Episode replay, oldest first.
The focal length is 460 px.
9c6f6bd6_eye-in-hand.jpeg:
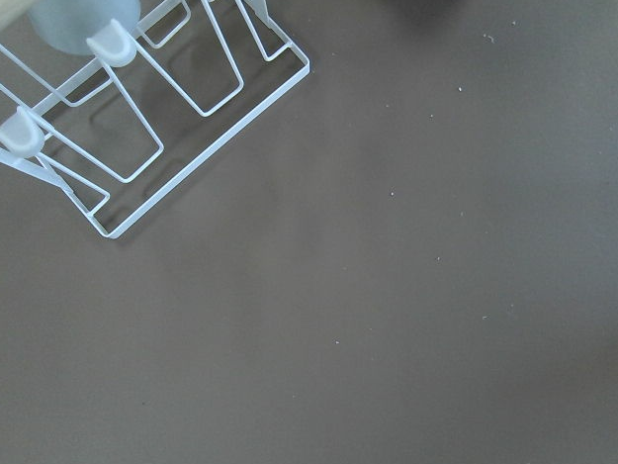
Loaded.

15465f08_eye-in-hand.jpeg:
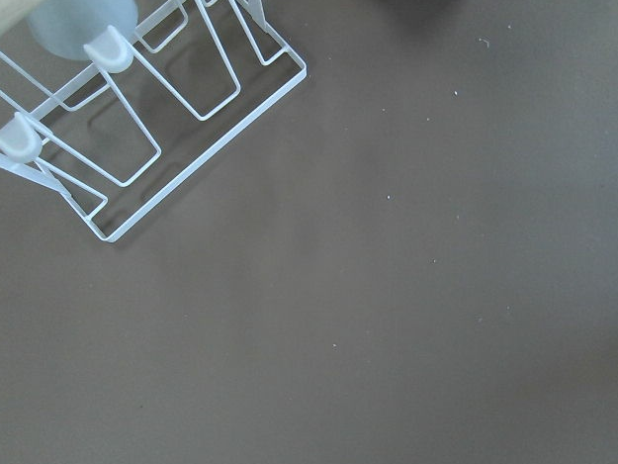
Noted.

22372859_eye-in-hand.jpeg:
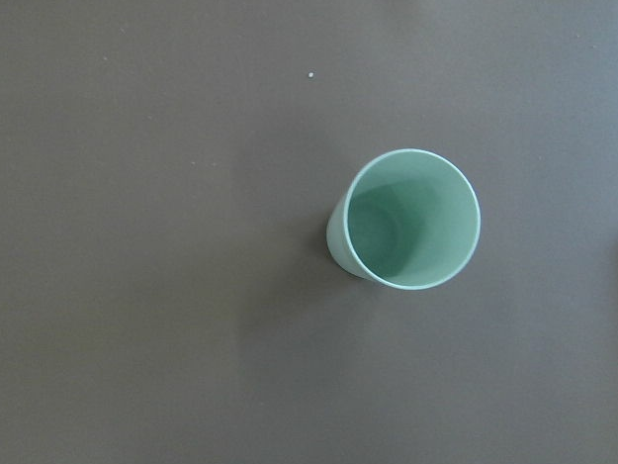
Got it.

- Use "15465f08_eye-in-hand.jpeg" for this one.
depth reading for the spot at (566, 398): 369 millimeters
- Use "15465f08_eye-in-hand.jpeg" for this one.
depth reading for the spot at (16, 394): 374 millimeters
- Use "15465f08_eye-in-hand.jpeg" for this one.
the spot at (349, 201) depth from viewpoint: 393 millimeters
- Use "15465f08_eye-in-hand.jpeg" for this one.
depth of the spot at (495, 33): 413 millimeters
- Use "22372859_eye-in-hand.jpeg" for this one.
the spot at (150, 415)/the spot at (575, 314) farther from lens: the spot at (575, 314)
